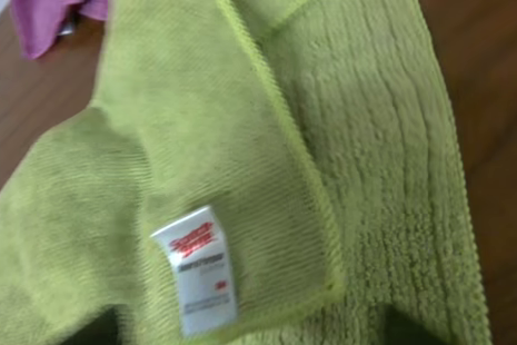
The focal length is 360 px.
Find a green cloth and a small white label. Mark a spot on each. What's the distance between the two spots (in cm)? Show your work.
Green cloth: pixel (266, 115), depth ≈ 12.3 cm
Small white label: pixel (191, 238), depth ≈ 12.0 cm
Offset in the image plane ≈ 4.9 cm
Depth offset = 12.3 - 12.0 = 0.3 cm
Total distance = sqrt(offset in the image plane^2 + depth offset^2) = sqrt(4.9^2 + 0.3^2) = 4.9 cm
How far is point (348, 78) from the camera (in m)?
0.126
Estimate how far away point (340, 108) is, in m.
0.123
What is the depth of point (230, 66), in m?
0.133
